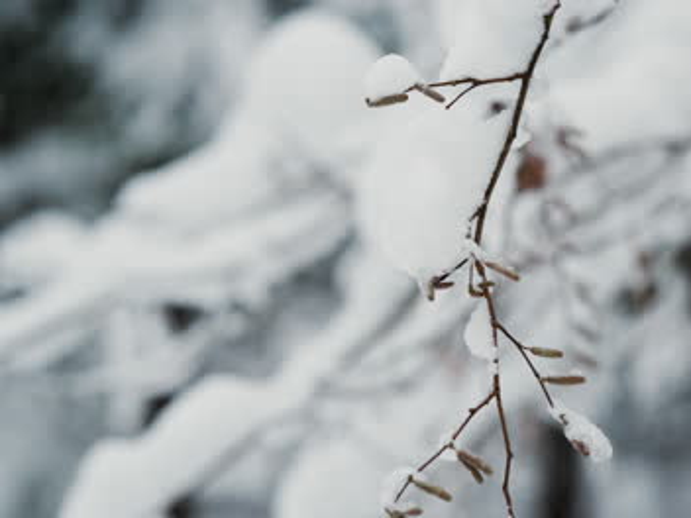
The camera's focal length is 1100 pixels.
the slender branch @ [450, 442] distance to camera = 54 centimetres
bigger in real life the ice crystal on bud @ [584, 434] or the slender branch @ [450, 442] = the slender branch
